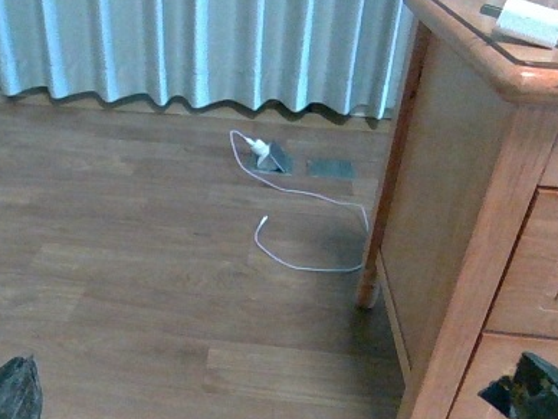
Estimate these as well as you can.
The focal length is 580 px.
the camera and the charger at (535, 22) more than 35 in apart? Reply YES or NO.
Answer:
NO
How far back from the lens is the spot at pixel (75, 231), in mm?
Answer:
1140
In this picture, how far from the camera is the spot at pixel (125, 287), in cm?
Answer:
100.3
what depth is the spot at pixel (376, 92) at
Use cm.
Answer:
182.3
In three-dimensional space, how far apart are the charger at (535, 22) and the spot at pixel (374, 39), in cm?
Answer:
132.9
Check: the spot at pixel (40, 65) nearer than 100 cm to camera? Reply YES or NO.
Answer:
NO
